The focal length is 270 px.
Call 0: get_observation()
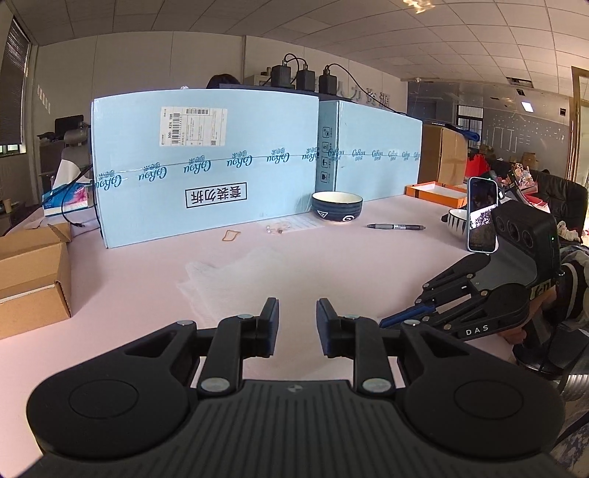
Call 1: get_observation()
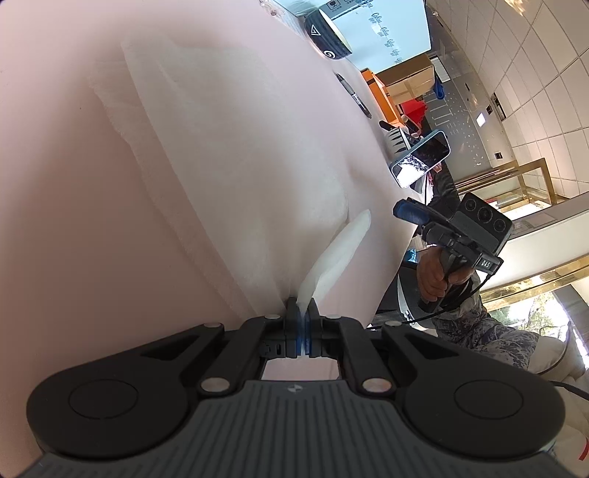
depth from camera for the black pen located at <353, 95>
Roughly 496 mm.
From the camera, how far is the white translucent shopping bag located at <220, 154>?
Roughly 151 mm.
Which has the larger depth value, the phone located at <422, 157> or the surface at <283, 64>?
The phone located at <422, 157>.
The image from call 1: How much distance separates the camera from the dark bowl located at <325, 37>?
Roughly 387 mm.
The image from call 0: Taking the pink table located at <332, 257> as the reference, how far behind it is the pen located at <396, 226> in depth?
Roughly 134 mm.
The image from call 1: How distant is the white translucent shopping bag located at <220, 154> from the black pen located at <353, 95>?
Roughly 451 mm.
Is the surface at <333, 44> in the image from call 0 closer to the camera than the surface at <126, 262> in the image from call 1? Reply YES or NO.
NO.
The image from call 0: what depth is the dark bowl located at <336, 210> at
Roughly 564 mm.
